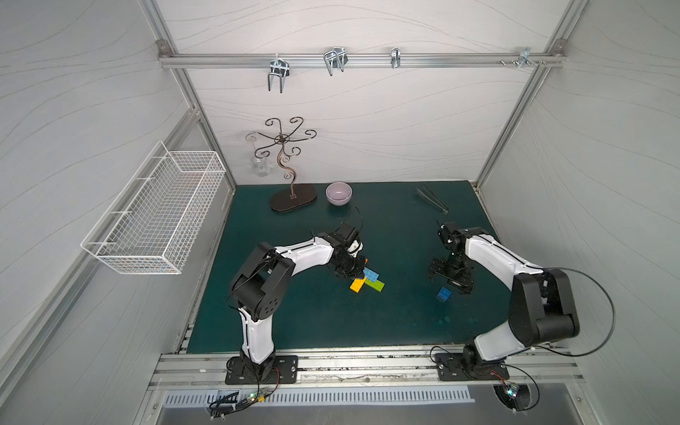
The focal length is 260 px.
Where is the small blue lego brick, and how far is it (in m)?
(444, 293), 0.886 m
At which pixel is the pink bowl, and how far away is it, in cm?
(338, 194), 115.9 cm
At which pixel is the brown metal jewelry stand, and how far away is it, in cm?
(284, 201), 114.3 cm
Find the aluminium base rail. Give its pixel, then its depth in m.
(413, 367), 0.772 m
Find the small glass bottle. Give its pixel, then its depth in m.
(261, 165), 0.996 m
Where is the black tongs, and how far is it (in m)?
(438, 203), 1.154 m
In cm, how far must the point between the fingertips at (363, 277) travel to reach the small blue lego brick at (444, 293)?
28.0
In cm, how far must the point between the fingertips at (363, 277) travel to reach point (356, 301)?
8.2
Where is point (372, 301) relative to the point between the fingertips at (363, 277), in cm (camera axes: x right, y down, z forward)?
2.9, 7.7, -1.7
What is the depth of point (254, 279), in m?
0.520
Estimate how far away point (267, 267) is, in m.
0.555
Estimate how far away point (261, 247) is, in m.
0.535
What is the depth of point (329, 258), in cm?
69.2
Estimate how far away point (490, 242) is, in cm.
61.2
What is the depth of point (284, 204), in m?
1.134
